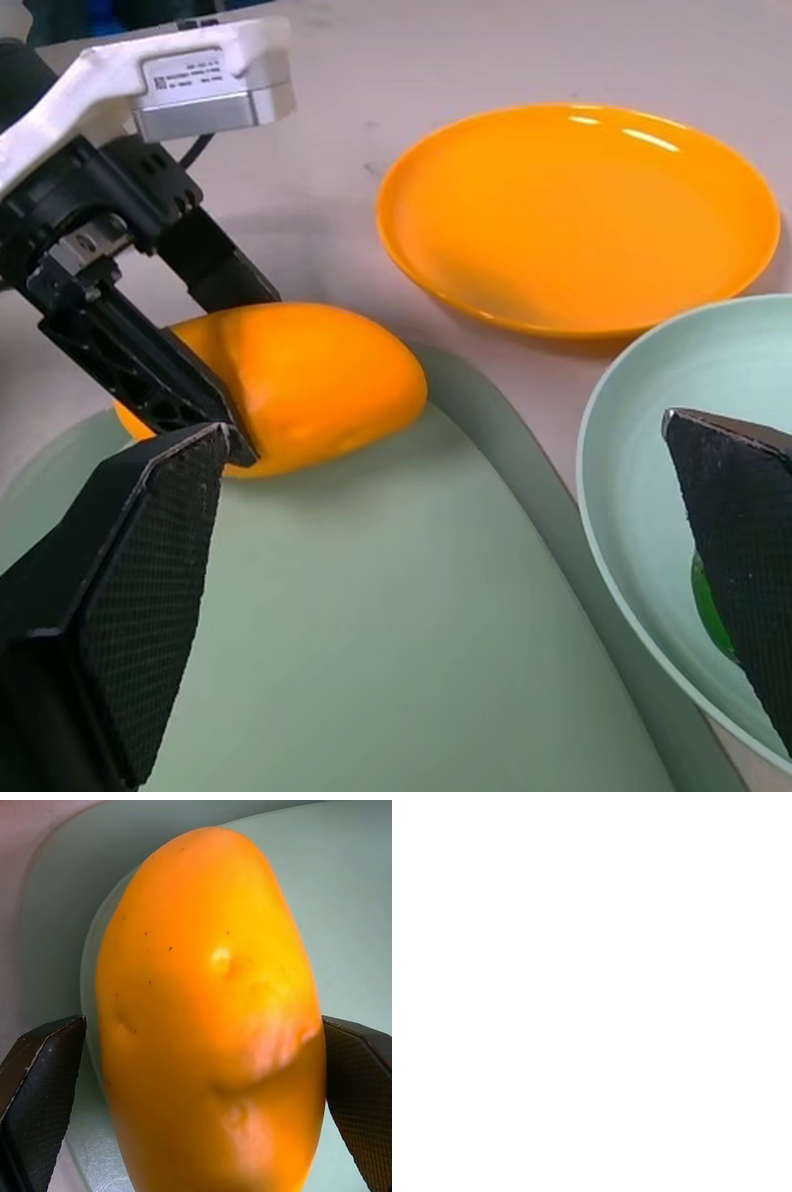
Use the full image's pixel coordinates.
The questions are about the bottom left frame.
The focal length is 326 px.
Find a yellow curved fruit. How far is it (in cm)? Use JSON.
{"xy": [209, 1003], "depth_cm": 6.5}
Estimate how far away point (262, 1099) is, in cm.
6.7
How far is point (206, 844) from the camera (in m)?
0.078
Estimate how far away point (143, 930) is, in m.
0.070
